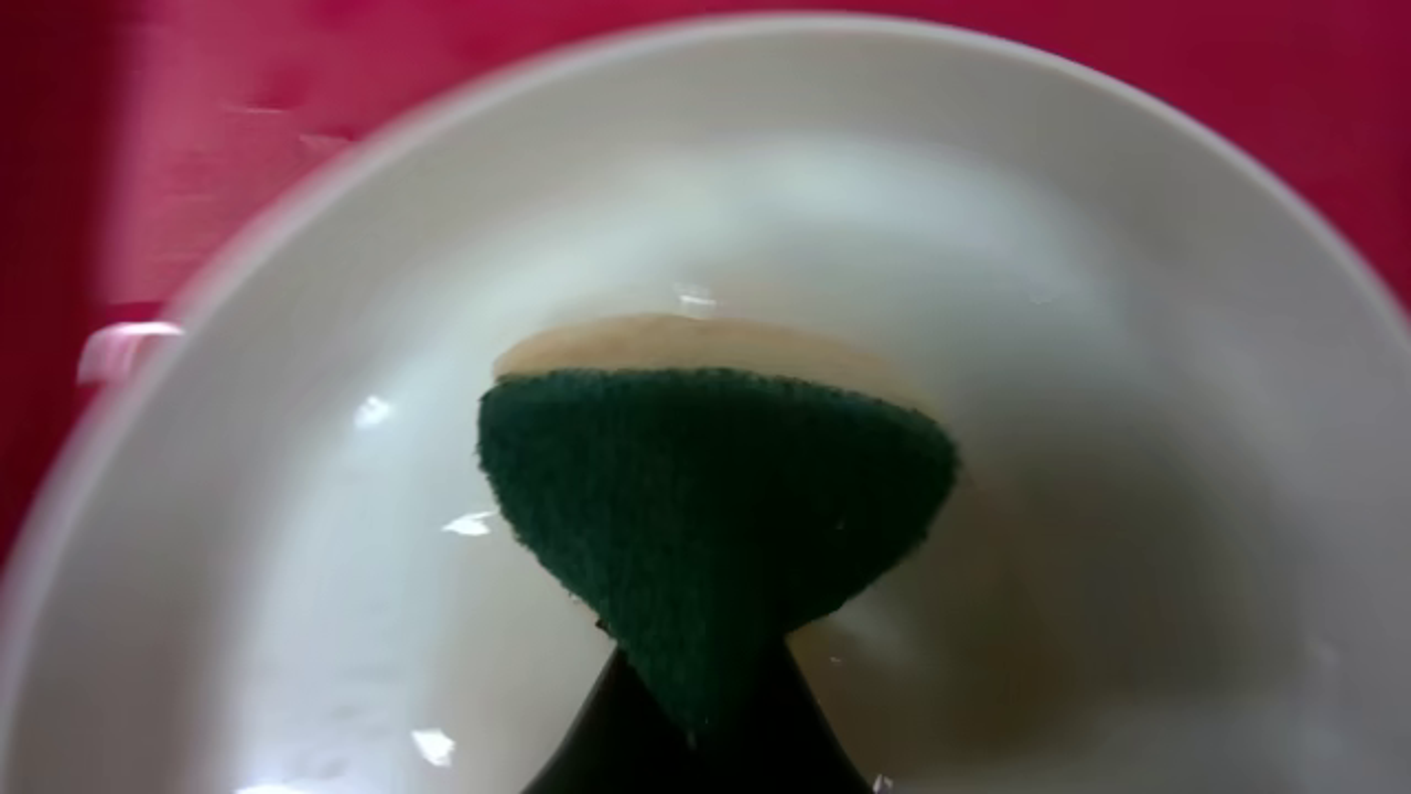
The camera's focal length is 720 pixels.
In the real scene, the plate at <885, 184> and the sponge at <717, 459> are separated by 53 mm, point to point.
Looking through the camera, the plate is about 101 mm away.
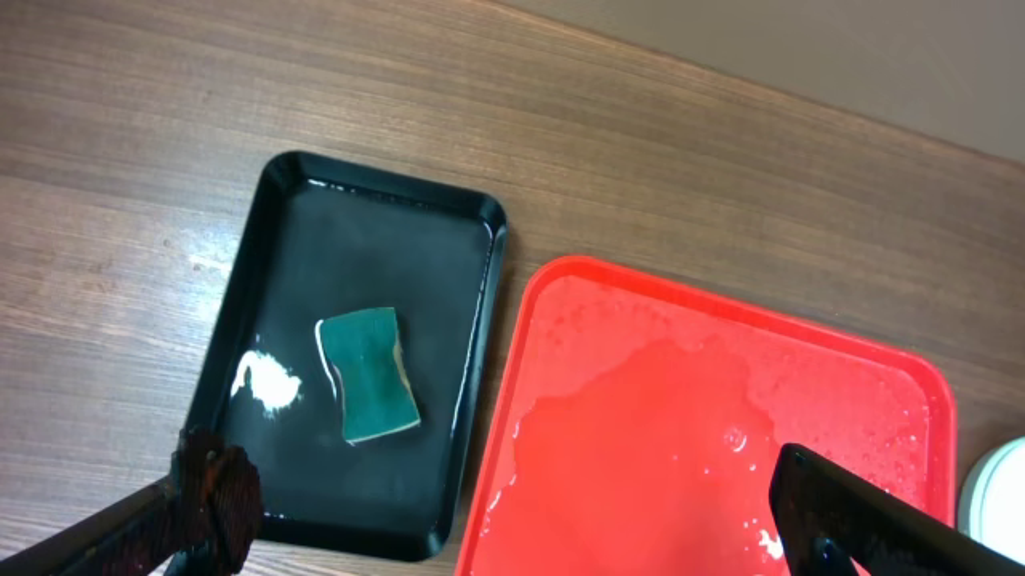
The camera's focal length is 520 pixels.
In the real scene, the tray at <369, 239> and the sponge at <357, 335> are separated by 87 mm, point to point.
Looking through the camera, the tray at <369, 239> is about 417 mm away.
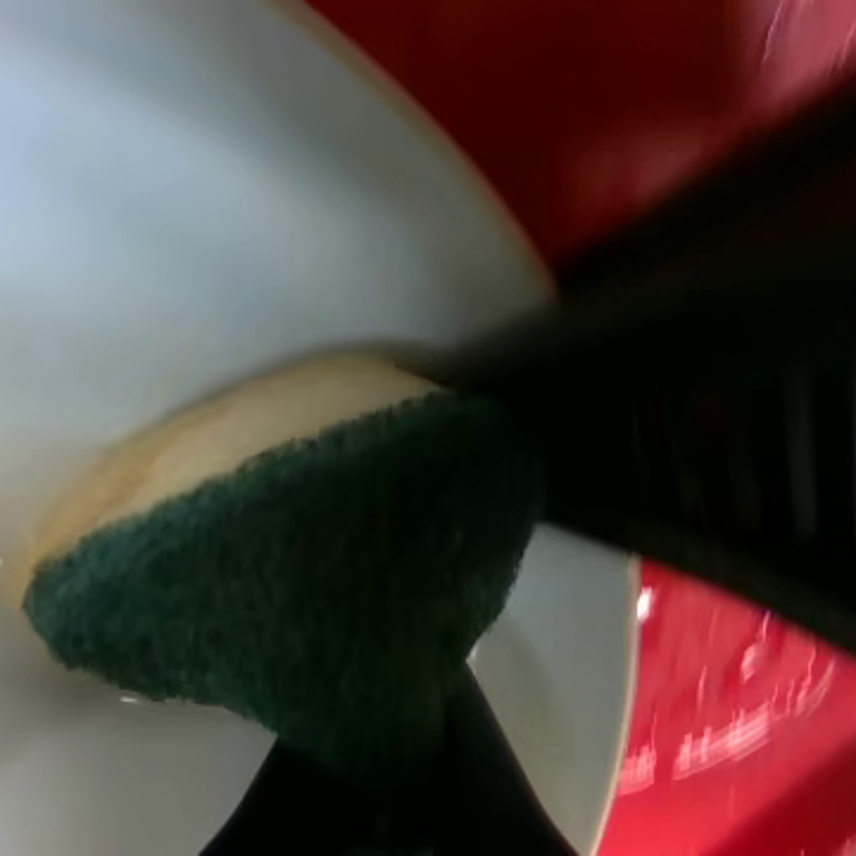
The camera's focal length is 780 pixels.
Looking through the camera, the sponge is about 71 mm away.
